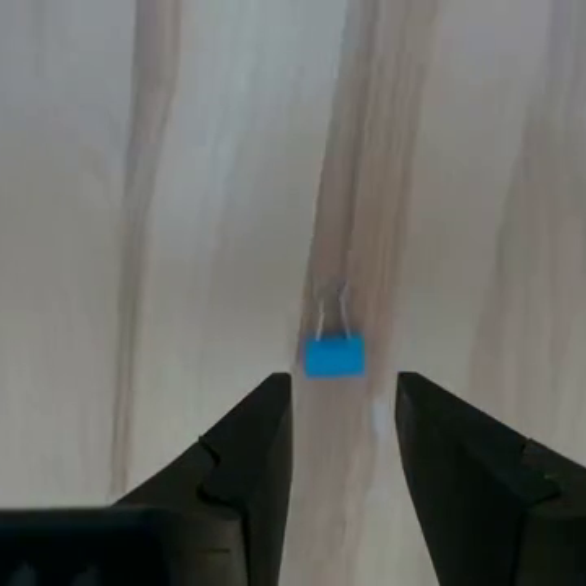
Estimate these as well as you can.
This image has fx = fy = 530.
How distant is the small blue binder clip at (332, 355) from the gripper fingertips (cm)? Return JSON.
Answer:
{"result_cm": 3.1}
